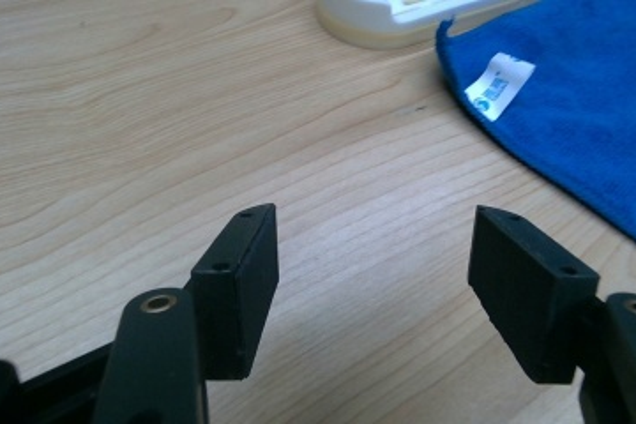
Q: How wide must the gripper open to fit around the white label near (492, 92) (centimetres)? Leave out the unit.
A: 1.8
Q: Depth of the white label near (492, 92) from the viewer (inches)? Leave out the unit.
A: 7.2
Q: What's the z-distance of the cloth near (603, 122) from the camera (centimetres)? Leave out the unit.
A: 18.4
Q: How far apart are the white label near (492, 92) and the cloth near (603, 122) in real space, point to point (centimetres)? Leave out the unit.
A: 5.6
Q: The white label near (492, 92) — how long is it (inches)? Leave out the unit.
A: 1.1
